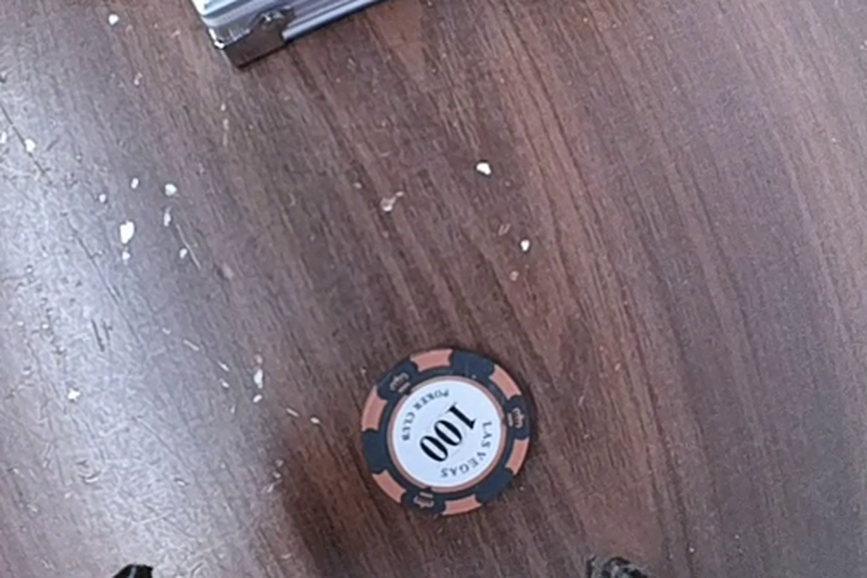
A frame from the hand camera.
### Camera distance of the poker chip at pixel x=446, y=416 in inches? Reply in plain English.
Roughly 5.2 in from the viewpoint.

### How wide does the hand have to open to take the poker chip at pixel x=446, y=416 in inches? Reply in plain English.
That'd be about 1.6 in.

